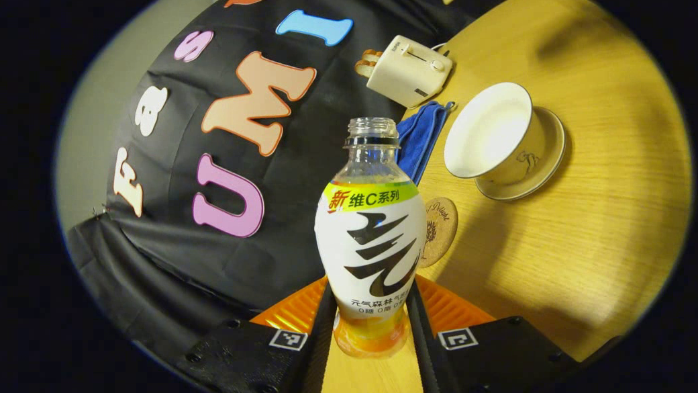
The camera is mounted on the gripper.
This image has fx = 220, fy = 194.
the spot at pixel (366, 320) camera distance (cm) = 10.4
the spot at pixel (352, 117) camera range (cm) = 63.6
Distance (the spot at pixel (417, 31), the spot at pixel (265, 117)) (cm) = 69.1
